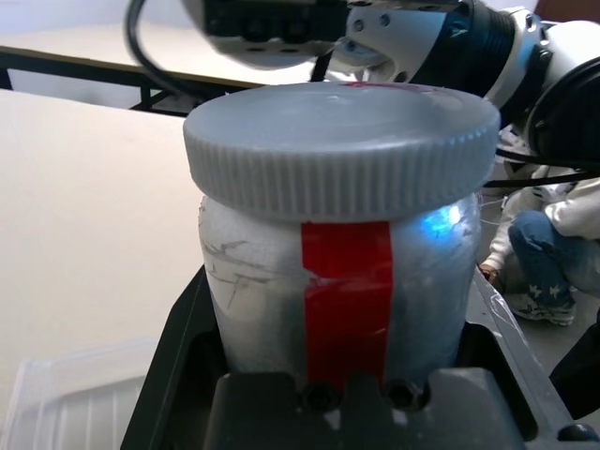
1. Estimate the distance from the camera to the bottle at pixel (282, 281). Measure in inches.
2.7 inches.
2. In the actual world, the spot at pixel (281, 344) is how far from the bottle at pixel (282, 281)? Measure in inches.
0.6 inches.
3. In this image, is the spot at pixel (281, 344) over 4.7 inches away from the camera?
No.
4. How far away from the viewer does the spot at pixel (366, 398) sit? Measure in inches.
2.4 inches.
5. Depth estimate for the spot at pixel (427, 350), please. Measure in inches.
3.0 inches.
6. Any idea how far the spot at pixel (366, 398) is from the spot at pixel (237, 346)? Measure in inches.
1.2 inches.
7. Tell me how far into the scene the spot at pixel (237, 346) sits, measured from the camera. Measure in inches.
3.1 inches.
